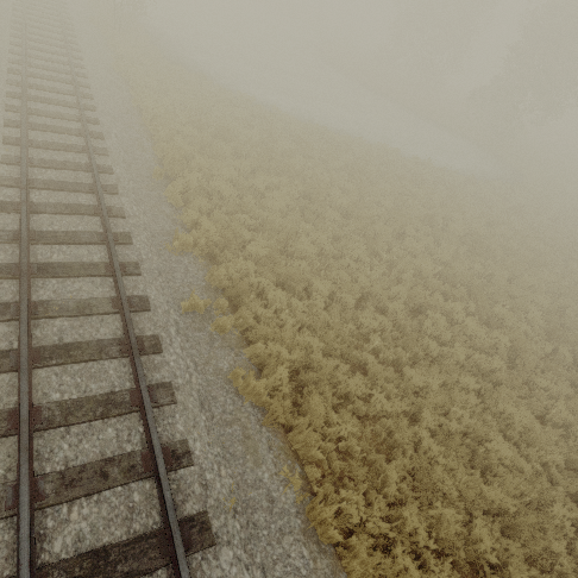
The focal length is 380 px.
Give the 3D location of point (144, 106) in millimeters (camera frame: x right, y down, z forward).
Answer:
(-5752, -7183, 14769)

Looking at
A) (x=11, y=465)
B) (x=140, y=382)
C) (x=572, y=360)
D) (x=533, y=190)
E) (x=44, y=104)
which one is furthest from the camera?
(x=533, y=190)

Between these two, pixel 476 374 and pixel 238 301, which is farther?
pixel 476 374

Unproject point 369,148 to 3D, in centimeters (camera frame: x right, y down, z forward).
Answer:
(411, -737, 2055)

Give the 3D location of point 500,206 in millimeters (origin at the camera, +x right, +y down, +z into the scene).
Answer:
(10745, -4220, 20611)

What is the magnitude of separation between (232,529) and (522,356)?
9.29 m

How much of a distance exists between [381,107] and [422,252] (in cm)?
2303

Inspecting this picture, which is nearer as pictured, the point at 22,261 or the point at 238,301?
the point at 22,261

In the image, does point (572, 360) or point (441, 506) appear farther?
point (572, 360)

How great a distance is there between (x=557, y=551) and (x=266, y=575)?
5480 mm

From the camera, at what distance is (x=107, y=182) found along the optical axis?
9490 mm

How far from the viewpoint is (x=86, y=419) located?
16.6 ft

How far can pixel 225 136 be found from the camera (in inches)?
591

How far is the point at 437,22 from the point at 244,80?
31612 mm

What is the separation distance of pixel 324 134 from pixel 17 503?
19451 millimetres

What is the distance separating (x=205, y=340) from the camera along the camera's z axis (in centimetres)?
713

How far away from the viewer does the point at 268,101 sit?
22.6 meters

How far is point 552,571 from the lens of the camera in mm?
6862

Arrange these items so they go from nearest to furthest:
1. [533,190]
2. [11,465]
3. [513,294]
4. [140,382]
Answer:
[11,465], [140,382], [513,294], [533,190]

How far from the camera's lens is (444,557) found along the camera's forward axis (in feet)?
20.8

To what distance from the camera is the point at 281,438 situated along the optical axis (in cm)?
642

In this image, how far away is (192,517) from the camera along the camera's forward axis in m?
4.70
